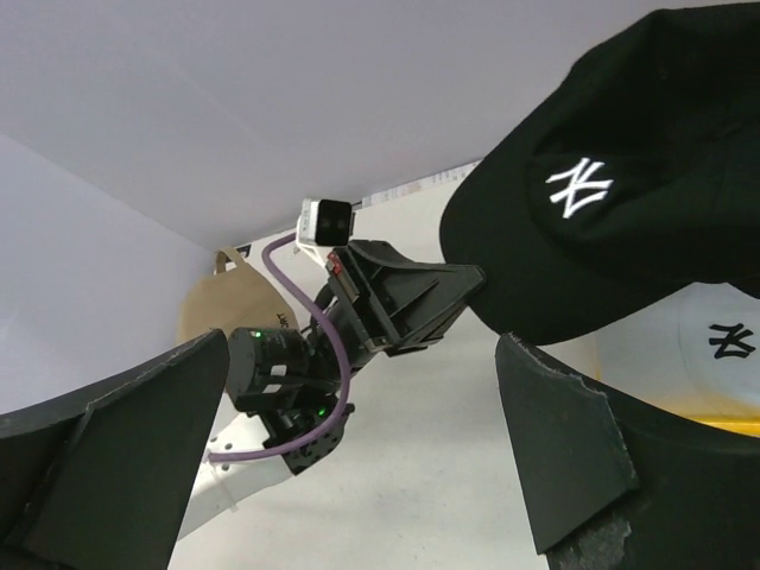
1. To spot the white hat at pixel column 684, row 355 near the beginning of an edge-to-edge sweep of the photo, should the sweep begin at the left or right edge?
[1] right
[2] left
1
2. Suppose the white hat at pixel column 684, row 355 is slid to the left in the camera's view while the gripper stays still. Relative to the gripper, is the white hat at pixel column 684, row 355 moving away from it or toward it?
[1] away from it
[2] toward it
2
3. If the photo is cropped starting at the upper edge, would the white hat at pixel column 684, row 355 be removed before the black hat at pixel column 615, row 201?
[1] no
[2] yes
1
